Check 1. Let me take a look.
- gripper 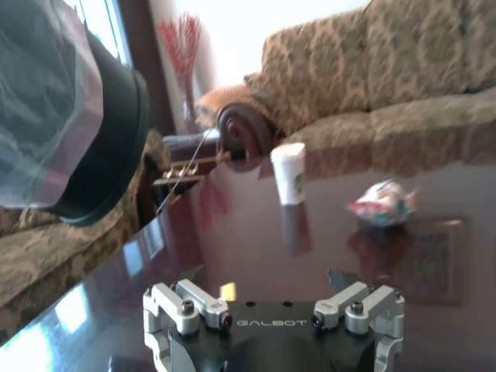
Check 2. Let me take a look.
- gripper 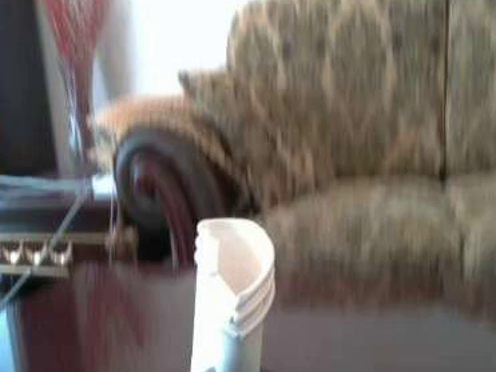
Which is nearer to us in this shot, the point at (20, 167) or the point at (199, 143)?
The point at (199, 143)
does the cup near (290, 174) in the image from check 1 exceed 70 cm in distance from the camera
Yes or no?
No
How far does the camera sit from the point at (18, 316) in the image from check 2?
52 cm
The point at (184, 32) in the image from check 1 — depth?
240 cm
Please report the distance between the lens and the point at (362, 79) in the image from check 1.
171 cm
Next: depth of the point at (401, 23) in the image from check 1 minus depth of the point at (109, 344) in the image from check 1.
126 cm
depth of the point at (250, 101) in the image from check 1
154 cm
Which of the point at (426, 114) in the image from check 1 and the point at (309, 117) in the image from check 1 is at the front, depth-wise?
The point at (426, 114) in the image from check 1
